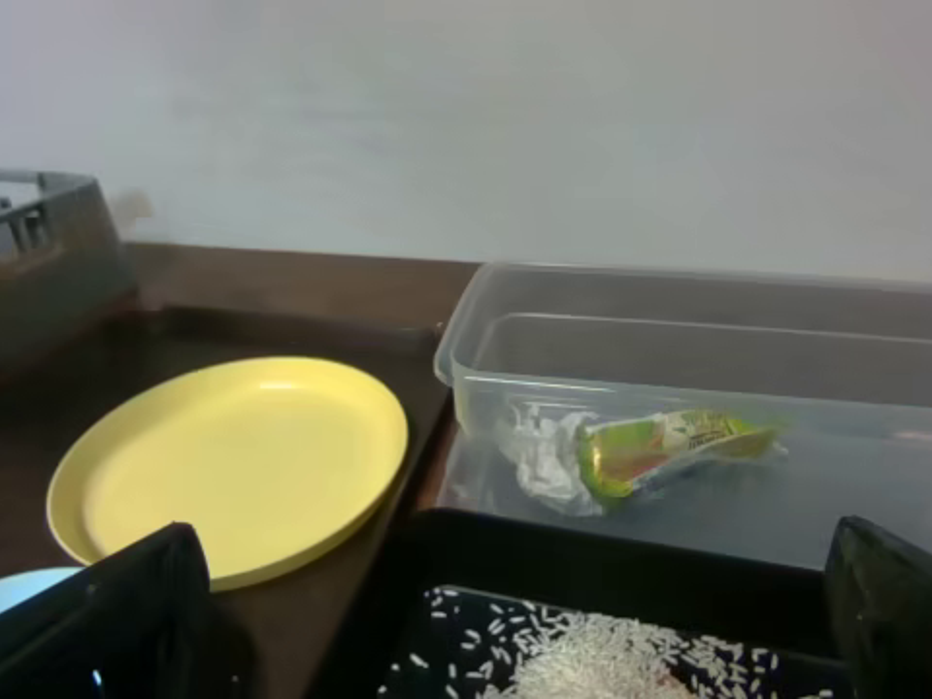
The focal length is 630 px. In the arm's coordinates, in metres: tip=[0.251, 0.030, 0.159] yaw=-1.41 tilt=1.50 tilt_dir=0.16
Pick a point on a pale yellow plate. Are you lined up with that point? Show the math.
Pale yellow plate: pixel (251, 453)
Where the gripper would land if lowered vertically: below the image
Error right in the image ≈ -0.151 m
Error up in the image ≈ 0.225 m
Image right, in the arm's axes = (cos(yaw), sin(yaw)) = (cos(-1.41), sin(-1.41)) = (0.160, -0.987)
Image up, in the arm's axes = (-sin(yaw), cos(yaw)) = (0.987, 0.160)
Move = error right * image right + error up * image up = -0.151 * (0.160, -0.987) + 0.225 * (0.987, 0.160) = (0.198, 0.185) m
Goal = tip + move = (0.251, 0.030) + (0.198, 0.185) = (0.449, 0.215) m
Length of the move = sqrt(0.198^2 + 0.185^2) = 0.271 m
Lined up (within 0.02 m)? 0.271 >= 0.02, so no
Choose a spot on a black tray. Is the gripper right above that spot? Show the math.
Black tray: pixel (501, 562)
Where the gripper would land if lowered vertically: below the image
Error right in the image ≈ -0.004 m
Error up in the image ≈ 0.132 m
Image right, in the arm's axes = (cos(yaw), sin(yaw)) = (cos(-1.41), sin(-1.41)) = (0.160, -0.987)
Image up, in the arm's axes = (-sin(yaw), cos(yaw)) = (0.987, 0.160)
Move = error right * image right + error up * image up = -0.004 * (0.160, -0.987) + 0.132 * (0.987, 0.160) = (0.130, 0.025) m
Goal = tip + move = (0.251, 0.030) + (0.130, 0.025) = (0.381, 0.055) m
Length of the move = sqrt(0.130^2 + 0.025^2) = 0.132 m
Lined up (within 0.02 m)? 0.132 >= 0.02, so no
